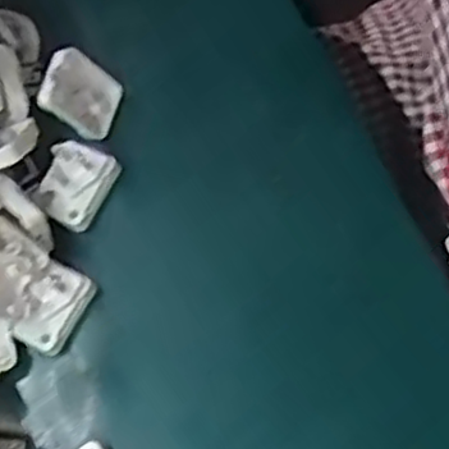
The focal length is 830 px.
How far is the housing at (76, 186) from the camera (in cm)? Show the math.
Opposite edges: (92, 147), (55, 221)
Real span ≈ 5.0 cm
Span in pixels = √((92 - 55)² + (221 - 147)²) = 83 px
Depth = focal length × real span / span in pixels = 830 × 5.0 / 83 = 50.0 cm
